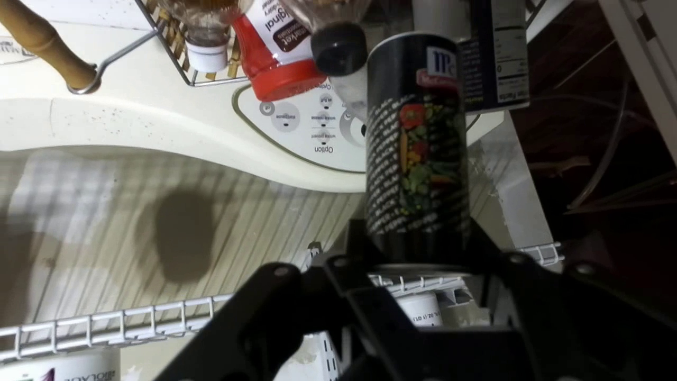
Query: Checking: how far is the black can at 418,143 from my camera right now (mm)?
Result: 140 mm or so.
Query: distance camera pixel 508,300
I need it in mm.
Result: Estimated at 105 mm.
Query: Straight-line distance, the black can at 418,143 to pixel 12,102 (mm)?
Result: Roughly 440 mm in a straight line.
